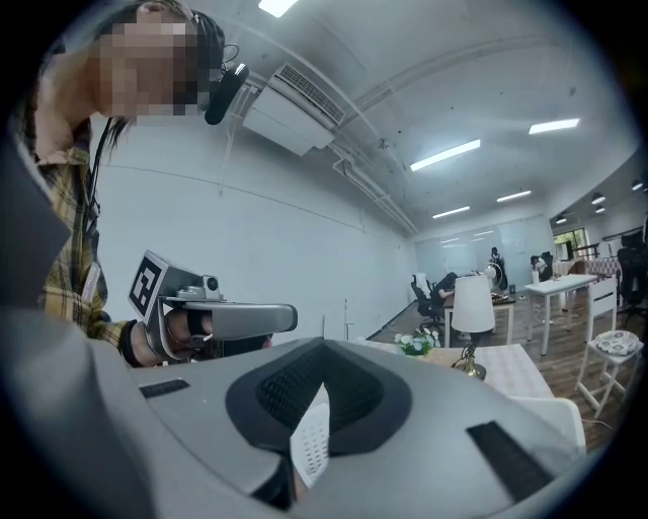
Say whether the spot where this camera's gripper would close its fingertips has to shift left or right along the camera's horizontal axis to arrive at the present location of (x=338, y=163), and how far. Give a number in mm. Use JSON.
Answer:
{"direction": "right", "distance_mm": 217}

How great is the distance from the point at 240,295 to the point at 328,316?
1.13 m

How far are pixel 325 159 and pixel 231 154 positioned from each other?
169.9cm

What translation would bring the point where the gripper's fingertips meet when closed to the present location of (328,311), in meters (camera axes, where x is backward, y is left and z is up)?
(-1.809, -0.070, -0.650)

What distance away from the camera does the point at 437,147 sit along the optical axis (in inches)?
90.25

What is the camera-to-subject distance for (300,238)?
71.14 inches

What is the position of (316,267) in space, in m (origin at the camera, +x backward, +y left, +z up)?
(-1.911, 0.092, -0.119)

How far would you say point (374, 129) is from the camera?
1527 millimetres

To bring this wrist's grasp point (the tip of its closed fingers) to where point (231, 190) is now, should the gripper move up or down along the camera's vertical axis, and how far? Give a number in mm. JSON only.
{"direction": "up", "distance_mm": 709}

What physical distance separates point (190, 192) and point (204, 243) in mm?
478

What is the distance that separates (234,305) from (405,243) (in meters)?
5.75

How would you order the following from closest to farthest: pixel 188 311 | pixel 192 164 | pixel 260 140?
pixel 188 311, pixel 192 164, pixel 260 140

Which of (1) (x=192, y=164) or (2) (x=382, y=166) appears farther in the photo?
(2) (x=382, y=166)

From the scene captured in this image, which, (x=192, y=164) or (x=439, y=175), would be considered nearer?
(x=192, y=164)

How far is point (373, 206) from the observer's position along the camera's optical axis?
350.3 cm

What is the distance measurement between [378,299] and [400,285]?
57.61 inches

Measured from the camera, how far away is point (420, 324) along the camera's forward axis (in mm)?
2628

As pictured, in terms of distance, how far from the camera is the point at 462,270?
399.3 cm

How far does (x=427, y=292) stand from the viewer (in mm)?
2696

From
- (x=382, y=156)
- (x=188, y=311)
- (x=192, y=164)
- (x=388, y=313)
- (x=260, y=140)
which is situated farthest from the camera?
(x=388, y=313)

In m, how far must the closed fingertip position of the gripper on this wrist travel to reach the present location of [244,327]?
0.06

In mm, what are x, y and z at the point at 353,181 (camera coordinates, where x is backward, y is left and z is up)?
(-2295, -489, 1228)

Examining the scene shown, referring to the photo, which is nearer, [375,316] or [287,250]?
[287,250]

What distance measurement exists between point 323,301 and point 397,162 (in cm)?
246.6

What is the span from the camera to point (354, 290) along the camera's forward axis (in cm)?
240.8

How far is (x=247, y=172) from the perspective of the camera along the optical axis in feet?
4.64

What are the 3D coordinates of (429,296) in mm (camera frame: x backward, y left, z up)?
(-2652, -2132, -780)
